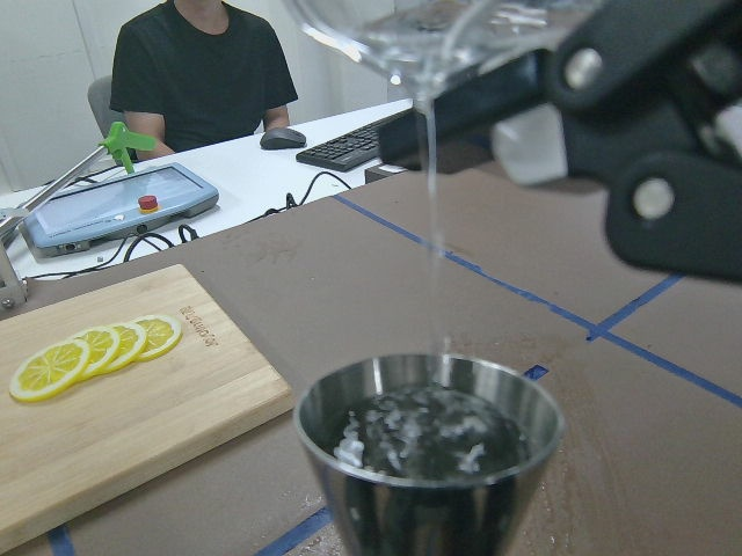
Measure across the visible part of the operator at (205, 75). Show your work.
Actual span ≈ 49.4 cm
Opposite edges: (111, 83), (288, 69)
Span in pixels = sqrt((288 - 111)^2 + (83 - 69)^2) = 178 px
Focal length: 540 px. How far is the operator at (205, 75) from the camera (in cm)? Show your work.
Depth = focal length * actual span / span in pixels = 540 * 49.4 / 178 = 149.9 cm
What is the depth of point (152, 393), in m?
0.38
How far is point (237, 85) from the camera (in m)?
1.53
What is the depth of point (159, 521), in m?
0.31
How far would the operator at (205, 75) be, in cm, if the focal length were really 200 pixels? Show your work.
Depth = focal length * actual span / span in pixels = 200 * 49.4 / 178 = 55.5 cm
